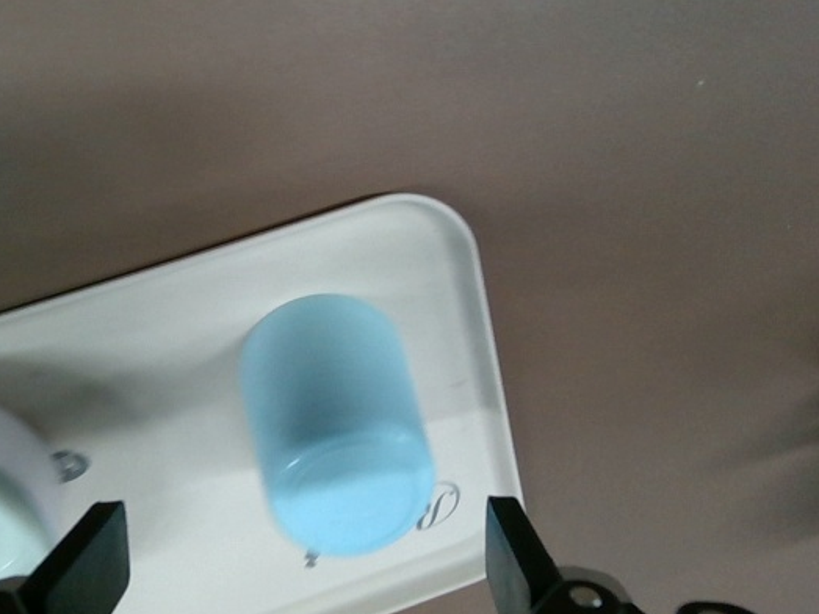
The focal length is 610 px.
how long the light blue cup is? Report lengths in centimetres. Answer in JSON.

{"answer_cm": 10.4}

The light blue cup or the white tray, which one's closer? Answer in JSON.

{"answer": "light blue cup"}

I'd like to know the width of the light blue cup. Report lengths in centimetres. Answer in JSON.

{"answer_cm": 5.8}

